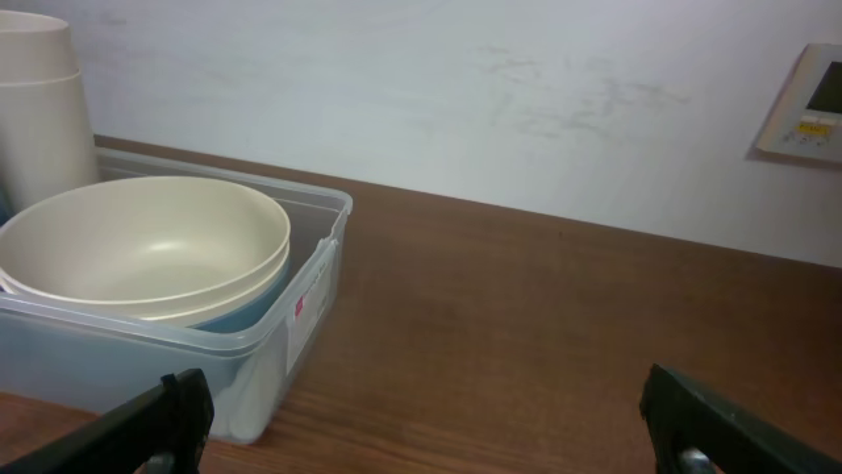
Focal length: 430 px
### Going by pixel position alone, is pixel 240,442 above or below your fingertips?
Below.

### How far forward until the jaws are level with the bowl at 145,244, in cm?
24.2 centimeters.

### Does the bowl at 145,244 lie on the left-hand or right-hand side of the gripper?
Left.

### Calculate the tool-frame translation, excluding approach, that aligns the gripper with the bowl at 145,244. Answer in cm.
22.7 centimeters left / 8.1 centimeters down.

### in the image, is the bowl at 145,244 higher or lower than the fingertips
Higher.

